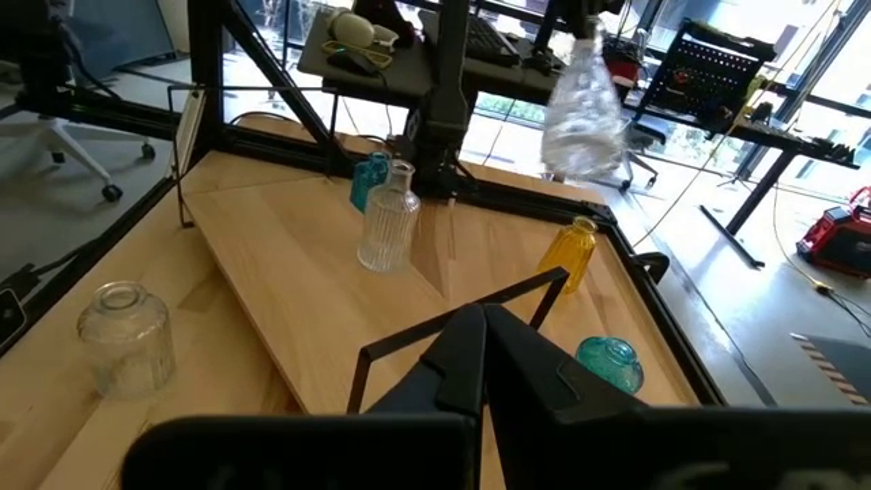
**Question:** How far off is the blue vase near (606, 355) from the hand's fingertips?
1: 371 millimetres 2: 612 millimetres
**Answer:** 1

